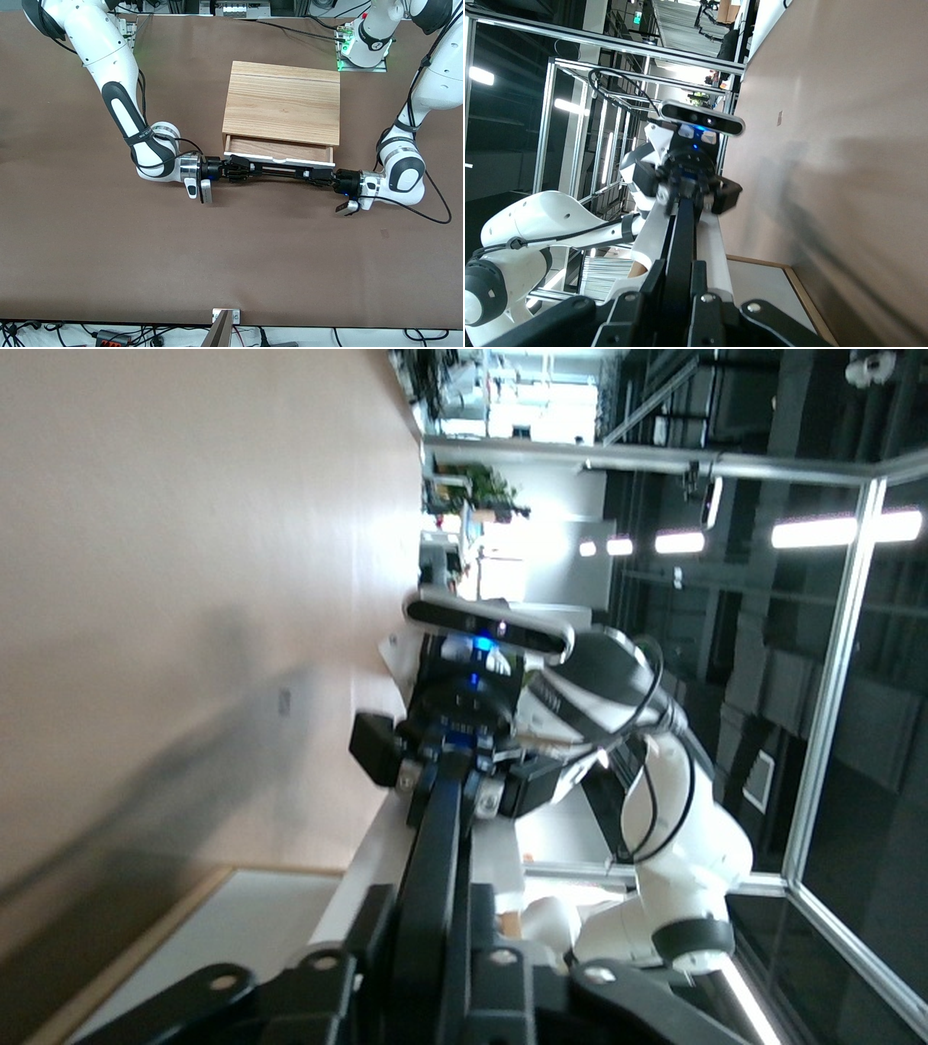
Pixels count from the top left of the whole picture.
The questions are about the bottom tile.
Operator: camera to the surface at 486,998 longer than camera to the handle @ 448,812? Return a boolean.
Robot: false
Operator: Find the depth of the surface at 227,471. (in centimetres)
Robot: 37
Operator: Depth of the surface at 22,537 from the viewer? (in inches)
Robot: 8
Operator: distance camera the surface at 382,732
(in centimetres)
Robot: 31
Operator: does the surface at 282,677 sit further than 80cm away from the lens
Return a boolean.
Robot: false
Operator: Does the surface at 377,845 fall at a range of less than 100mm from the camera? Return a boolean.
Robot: false
